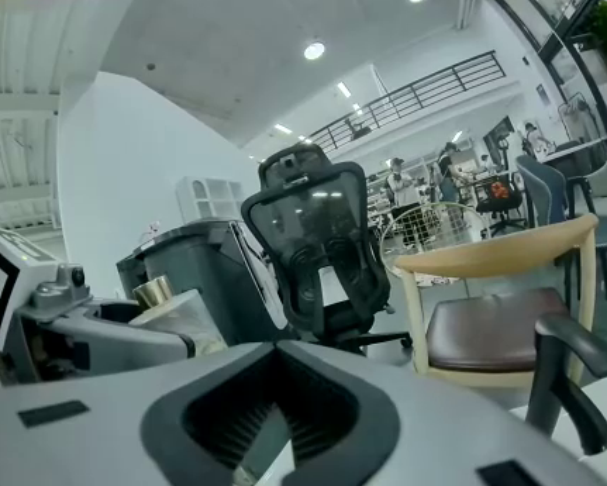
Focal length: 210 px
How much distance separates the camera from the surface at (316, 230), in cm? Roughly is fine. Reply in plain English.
The distance between the lens and the surface at (316, 230) is 88 centimetres.
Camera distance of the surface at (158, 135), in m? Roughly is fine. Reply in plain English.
The camera sees the surface at (158, 135) at a depth of 2.16 metres.
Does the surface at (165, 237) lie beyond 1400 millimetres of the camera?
nope
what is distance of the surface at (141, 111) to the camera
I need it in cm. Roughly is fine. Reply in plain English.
The range from the camera to the surface at (141, 111) is 198 centimetres.
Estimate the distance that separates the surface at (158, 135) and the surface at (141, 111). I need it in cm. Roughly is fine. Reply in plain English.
The segment joining the surface at (158, 135) and the surface at (141, 111) has a length of 41 centimetres.
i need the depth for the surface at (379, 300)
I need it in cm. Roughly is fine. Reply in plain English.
The surface at (379, 300) has a depth from the camera of 89 centimetres.
